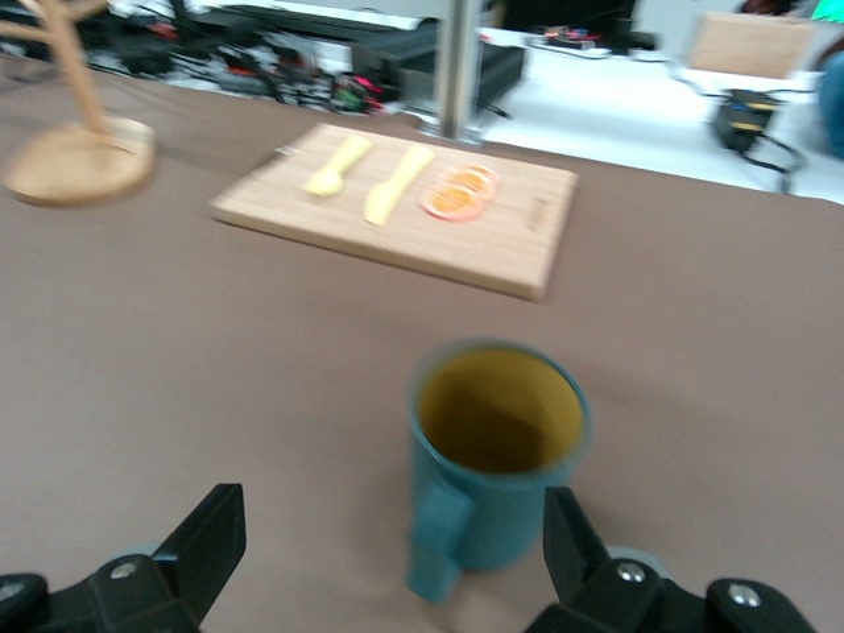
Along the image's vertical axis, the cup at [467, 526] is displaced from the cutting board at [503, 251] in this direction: down.
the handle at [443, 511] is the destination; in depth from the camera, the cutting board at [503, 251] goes closer
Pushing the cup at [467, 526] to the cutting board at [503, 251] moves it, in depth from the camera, farther
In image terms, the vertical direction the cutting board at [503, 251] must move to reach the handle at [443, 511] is down.
